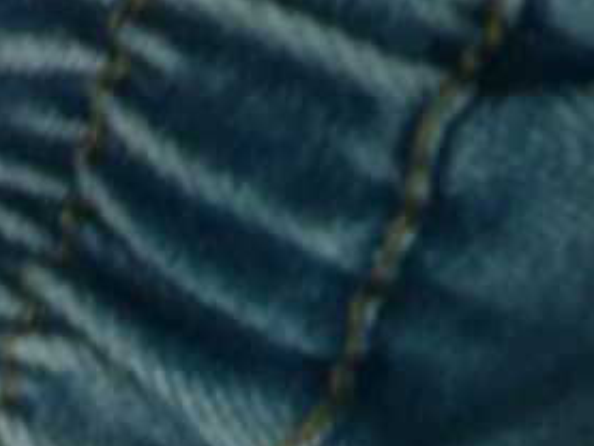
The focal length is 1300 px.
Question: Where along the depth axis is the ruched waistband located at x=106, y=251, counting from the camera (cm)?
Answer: 13.5 cm.

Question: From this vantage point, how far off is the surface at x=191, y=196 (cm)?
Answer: 13.1 cm.

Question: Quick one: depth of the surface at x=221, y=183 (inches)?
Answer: 5.1 in.

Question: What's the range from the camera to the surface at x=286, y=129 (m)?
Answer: 0.129 m.

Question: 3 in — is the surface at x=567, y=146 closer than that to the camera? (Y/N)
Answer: N.

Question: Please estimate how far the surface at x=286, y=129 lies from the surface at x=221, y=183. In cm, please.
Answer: 0.8 cm.

